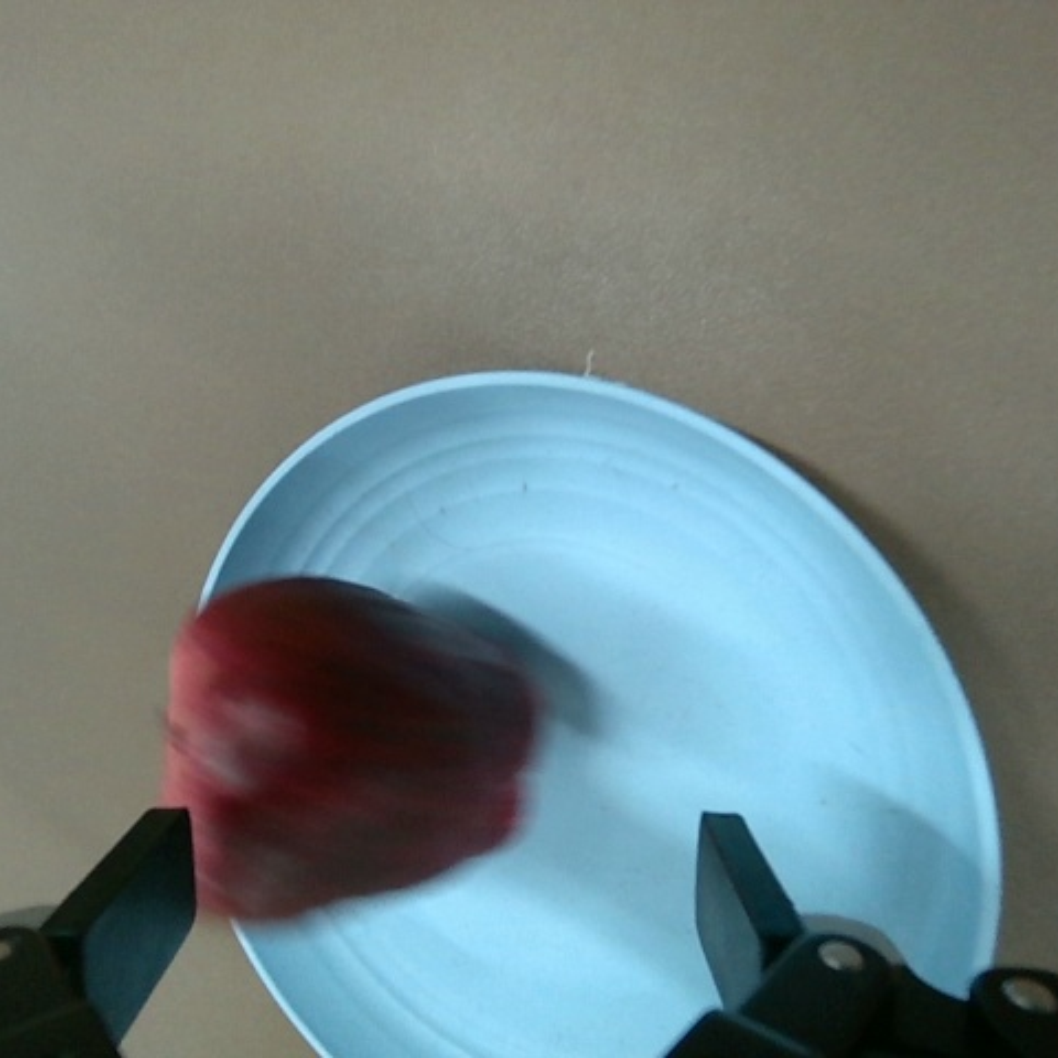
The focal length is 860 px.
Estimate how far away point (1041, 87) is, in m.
0.158
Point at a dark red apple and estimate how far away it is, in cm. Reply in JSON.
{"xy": [351, 737], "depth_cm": 15.7}
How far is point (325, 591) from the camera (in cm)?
17.2
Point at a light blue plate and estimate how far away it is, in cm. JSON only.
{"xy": [735, 660], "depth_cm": 18.8}
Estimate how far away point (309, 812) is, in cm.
15.6
